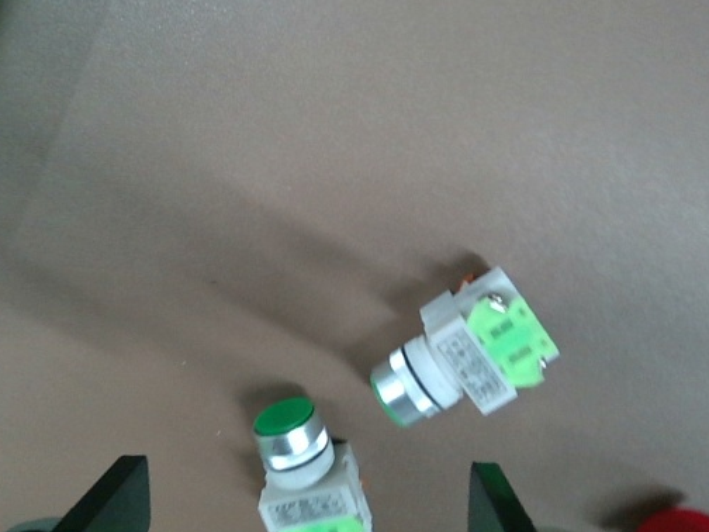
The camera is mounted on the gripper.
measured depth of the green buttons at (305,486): 21 cm.
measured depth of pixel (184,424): 23 cm.
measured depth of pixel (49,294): 21 cm.
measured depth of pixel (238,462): 23 cm.
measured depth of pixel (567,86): 19 cm.
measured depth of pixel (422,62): 19 cm.
